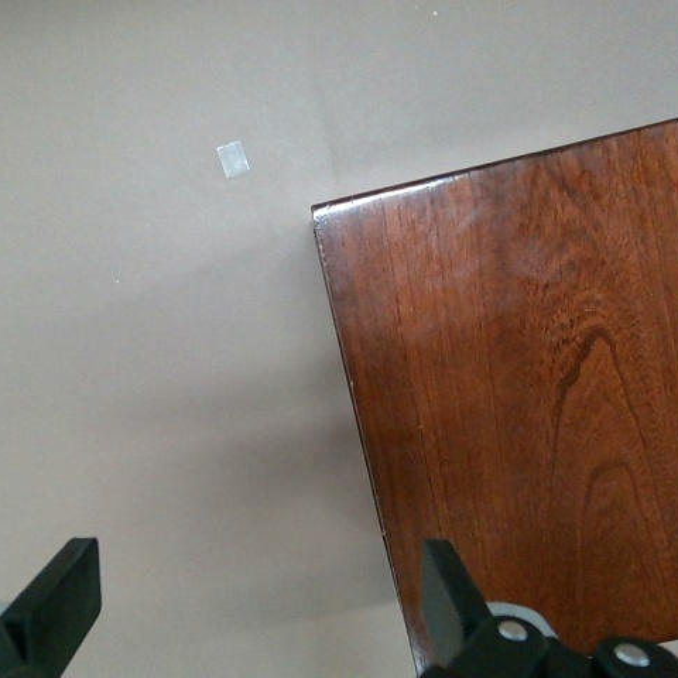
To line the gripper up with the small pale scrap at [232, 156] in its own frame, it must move 21.1 centimeters up.
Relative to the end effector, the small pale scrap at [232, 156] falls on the left.
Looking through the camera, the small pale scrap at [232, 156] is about 52.6 centimeters away.
